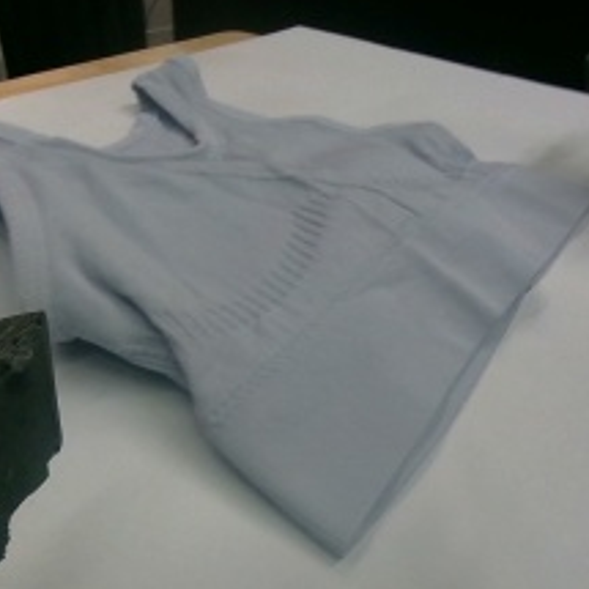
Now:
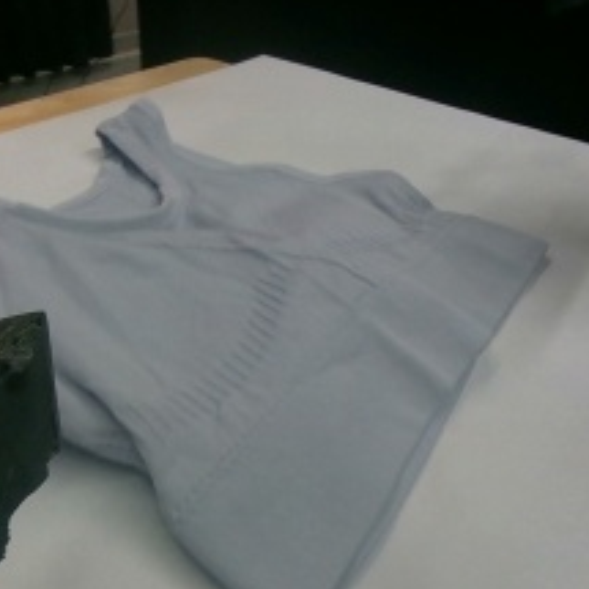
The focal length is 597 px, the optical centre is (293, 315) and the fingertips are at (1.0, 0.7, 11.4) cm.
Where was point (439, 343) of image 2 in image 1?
[487, 273]
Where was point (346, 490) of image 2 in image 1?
[391, 406]
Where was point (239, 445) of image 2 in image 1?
[279, 355]
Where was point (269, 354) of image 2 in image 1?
[309, 274]
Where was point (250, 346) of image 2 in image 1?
[290, 266]
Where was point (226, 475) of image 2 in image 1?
[265, 383]
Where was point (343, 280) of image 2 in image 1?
[386, 208]
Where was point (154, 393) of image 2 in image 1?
[192, 303]
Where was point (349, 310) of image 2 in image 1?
[392, 236]
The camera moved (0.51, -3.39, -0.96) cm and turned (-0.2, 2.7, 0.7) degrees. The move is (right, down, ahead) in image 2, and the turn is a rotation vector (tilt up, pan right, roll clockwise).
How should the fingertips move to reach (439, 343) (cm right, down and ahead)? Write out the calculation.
In image 1: (487, 273)
Lens distortion: small
Without the rotation = (487, 273) rotated by (0.2, -2.7, -0.7) degrees = (456, 269)
Parallax in y = 269 - 343 = -74 px
Pixels from centre = 269 - 315 = -46 px
Depth = (focal length * move down - pixels from centre * move ahead) / parallax = (597 * (-3.39) - (-46) * (-0.96)) / (-74) = (-2023.83 - 44.16) / (-74) = -2067.99 / (-74) = 27.9 cm
Right of the camera = (x - centre x) * depth / focal length = (439 - 293) * 27.9 / 597 = 6.8 cm
Down from the camera = (y - centre y) * depth / focal length = (343 - 315) * 27.9 / 597 = 1.3 cm
Offset = (right, down, depth) - fingertips = (6.8, 1.3, 27.9) - (1.0, 0.7, 11.4) = (5.8, 0.6, 16.5) cm
Between the fingers? no
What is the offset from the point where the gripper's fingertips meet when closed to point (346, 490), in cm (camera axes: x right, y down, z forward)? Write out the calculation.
In image 1: (391, 406)
Lens distortion: small
Without the rotation = (391, 406) rotated by (0.2, -2.7, -0.7) degrees = (363, 402)
Parallax in y = 402 - 490 = -88 px
Pixels from centre = 402 - 315 = 87 px
Depth = (focal length * move down - pixels from centre * move ahead) / parallax = (597 * (-3.39) - 87 * (-0.96)) / (-88) = (-2023.83 - (-83.52)) / (-88) = -1940.31 / (-88) = 22.0 cm
Right of the camera = (x - centre x) * depth / focal length = (346 - 293) * 22.0 / 597 = 2.0 cm
Down from the camera = (y - centre y) * depth / focal length = (490 - 315) * 22.0 / 597 = 6.4 cm
Offset = (right, down, depth) - fingertips = (2.0, 6.4, 22.0) - (1.0, 0.7, 11.4) = (1.0, 5.7, 10.6) cm
Between the fingers? no
